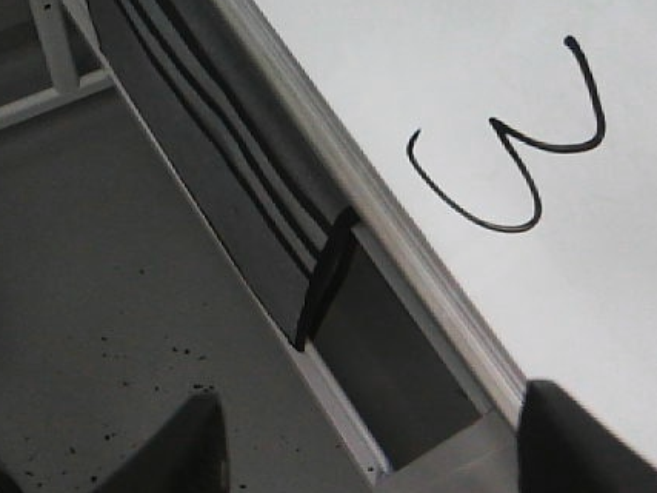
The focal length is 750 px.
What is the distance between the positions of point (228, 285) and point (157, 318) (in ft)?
0.378

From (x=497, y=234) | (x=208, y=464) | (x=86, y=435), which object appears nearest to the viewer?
(x=208, y=464)

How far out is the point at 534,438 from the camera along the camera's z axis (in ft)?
0.340

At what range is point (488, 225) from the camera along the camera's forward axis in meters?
0.309

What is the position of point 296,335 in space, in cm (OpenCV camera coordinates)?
(-2.8, 7.8, 67.0)

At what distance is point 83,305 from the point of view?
1159mm

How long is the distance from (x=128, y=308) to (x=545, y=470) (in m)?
1.116

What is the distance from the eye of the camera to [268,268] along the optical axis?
63.8cm

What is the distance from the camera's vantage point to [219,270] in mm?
1200

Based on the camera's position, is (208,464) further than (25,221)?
No

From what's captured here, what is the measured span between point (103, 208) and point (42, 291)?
6.20 inches

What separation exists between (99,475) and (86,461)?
0.085 feet

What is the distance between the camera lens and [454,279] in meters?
0.325

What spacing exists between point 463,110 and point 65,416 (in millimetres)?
935

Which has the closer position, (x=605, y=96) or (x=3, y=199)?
(x=605, y=96)

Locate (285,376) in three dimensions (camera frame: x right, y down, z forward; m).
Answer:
(-0.064, 0.196, 1.145)

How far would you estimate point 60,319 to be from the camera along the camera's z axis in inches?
45.12

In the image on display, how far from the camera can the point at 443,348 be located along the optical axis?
1.433 feet

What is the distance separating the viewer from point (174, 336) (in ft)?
3.784

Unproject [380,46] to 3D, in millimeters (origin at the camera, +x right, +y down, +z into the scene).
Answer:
(23, -87, 328)

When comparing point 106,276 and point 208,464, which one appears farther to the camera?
point 106,276

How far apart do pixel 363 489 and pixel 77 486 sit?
391mm

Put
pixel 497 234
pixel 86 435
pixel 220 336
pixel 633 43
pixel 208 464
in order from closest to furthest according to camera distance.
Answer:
pixel 208 464 → pixel 633 43 → pixel 497 234 → pixel 86 435 → pixel 220 336
